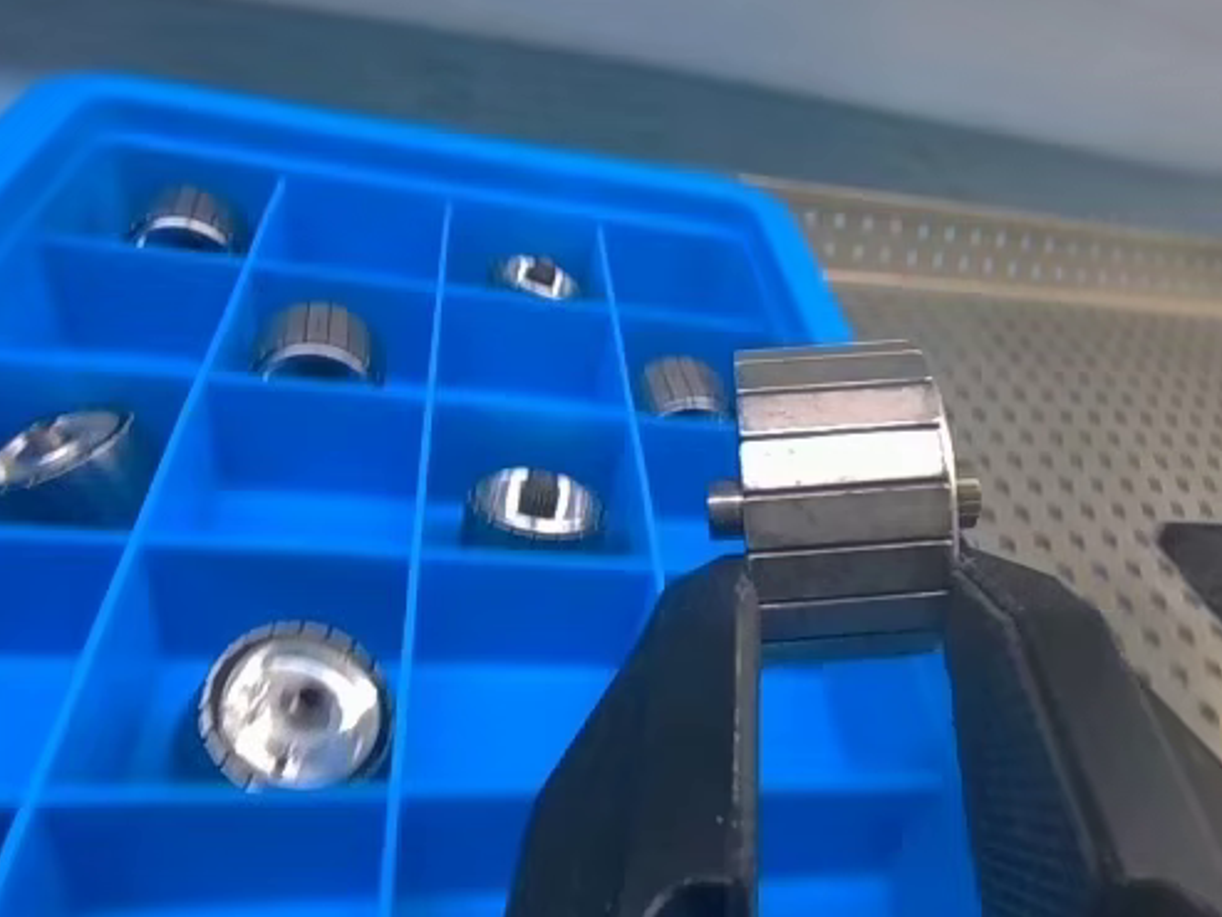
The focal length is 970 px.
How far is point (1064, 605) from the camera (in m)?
0.08
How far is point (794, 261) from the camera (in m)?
0.33
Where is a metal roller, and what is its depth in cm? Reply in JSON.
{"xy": [851, 501], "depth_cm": 9.8}
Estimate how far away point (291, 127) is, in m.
0.30
